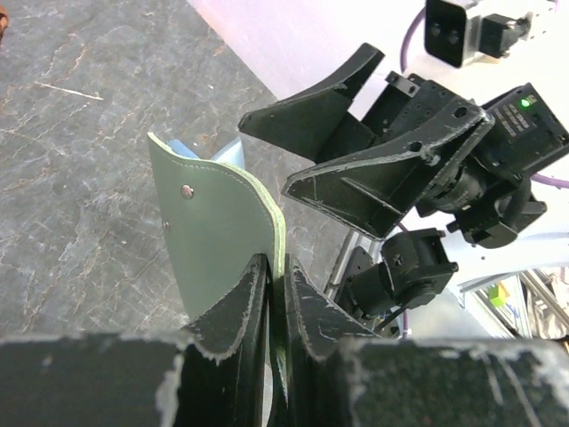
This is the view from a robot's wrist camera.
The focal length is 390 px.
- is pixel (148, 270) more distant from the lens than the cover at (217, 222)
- yes
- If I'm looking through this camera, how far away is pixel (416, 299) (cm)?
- 47.1 cm
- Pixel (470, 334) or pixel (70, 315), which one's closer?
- pixel (70, 315)
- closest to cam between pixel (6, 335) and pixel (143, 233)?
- pixel (6, 335)
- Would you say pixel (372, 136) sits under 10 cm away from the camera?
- no
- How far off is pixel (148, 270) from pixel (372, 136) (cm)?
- 24.3 cm
